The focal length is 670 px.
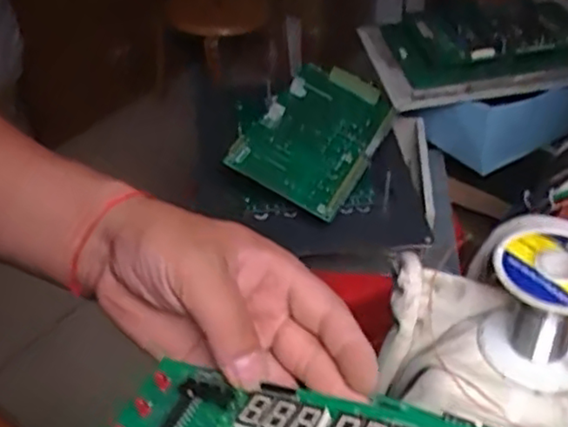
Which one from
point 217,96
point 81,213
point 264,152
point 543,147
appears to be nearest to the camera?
point 81,213

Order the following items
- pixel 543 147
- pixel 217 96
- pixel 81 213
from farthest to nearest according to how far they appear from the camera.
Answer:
pixel 217 96
pixel 543 147
pixel 81 213

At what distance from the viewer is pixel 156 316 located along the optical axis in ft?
1.12

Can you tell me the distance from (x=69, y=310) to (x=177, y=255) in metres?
0.86

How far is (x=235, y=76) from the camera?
4.717ft

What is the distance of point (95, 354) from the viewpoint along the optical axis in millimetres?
1091

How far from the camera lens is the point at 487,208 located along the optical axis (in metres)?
0.87

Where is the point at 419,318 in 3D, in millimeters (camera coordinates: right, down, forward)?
(87, 68, 425)

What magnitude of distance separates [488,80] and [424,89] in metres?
0.07

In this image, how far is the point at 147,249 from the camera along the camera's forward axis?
0.32 meters

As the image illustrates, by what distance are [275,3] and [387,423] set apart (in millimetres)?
1416

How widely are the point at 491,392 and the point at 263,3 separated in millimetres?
1350

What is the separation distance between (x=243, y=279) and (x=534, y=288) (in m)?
0.15

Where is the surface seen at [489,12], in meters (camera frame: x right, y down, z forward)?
(0.267, -0.261, 0.854)

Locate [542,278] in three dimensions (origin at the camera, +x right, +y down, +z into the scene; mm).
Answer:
(134, 34, 340)

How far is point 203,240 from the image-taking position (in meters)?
0.32

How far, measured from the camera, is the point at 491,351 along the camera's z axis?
380 millimetres

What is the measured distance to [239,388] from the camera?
0.32m

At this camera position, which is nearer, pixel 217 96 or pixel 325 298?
pixel 325 298

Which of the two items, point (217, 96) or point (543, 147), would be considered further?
point (217, 96)

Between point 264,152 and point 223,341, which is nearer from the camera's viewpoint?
point 223,341

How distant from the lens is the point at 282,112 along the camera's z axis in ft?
2.24

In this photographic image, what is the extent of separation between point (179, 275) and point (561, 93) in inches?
23.82
